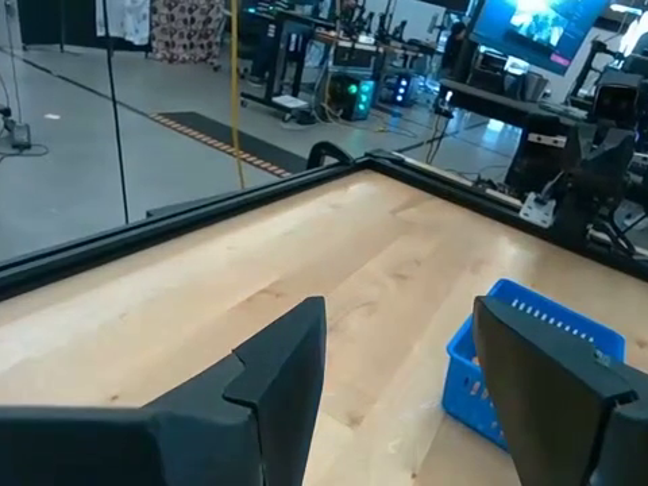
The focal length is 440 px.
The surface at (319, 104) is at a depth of 4.77 m.
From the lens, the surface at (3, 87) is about 3.29 m away.
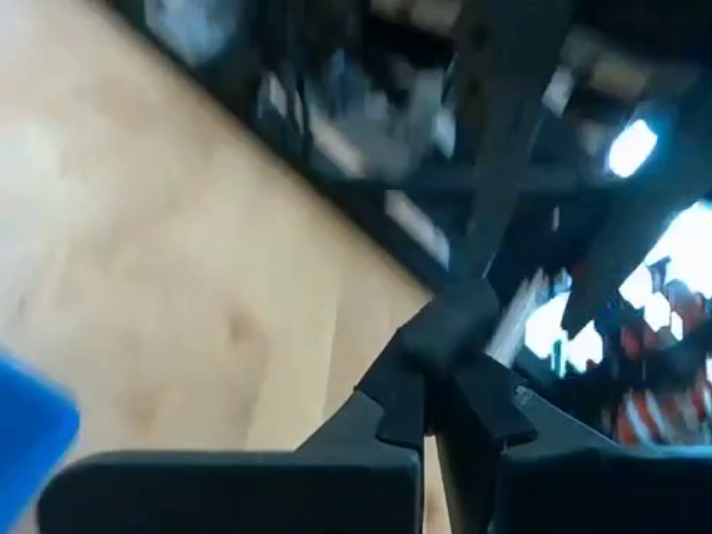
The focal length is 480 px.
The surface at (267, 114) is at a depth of 0.46 m.
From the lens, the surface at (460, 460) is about 0.07 m away.
